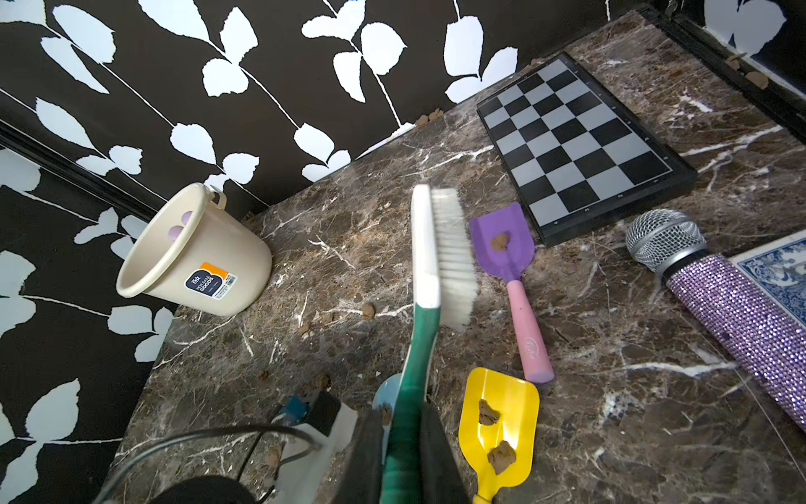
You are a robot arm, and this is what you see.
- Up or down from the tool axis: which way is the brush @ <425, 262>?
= up
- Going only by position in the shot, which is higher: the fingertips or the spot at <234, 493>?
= the fingertips
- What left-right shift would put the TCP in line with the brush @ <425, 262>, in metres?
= right by 0.011
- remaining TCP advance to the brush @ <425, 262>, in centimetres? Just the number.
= 5.3
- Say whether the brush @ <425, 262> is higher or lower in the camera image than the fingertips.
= higher
